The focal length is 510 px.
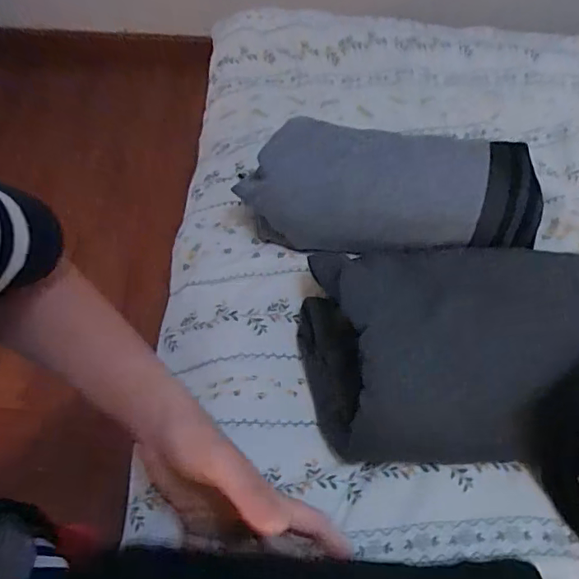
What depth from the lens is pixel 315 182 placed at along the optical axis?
0.487 meters

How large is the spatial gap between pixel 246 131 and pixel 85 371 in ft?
1.270

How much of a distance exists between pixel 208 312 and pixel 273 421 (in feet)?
0.423

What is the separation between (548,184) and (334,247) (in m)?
0.273

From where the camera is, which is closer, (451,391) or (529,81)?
(451,391)

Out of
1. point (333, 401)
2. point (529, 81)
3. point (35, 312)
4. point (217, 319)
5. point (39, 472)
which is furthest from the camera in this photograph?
point (529, 81)

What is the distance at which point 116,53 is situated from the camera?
4.056ft

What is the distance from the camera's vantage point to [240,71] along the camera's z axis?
0.713 meters

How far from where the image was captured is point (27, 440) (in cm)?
58.0

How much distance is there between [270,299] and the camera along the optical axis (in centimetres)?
48.8

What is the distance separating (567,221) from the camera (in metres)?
0.550

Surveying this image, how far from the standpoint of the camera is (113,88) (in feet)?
4.103

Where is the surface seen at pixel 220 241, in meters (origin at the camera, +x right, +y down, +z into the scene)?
(-0.072, -0.050, 0.535)

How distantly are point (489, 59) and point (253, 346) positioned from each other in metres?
0.519

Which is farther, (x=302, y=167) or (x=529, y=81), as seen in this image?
(x=529, y=81)

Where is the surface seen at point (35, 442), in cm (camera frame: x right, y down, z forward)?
(-29.3, 17.6, 59.2)

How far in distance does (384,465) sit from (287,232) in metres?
0.239

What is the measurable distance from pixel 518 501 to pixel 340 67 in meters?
0.565

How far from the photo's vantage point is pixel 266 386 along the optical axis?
43.5 centimetres

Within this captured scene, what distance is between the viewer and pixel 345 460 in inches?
15.83

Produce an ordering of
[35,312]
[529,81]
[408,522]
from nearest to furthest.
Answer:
[35,312]
[408,522]
[529,81]

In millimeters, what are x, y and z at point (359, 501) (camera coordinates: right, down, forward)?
(54, 162, 392)

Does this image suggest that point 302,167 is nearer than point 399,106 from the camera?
Yes
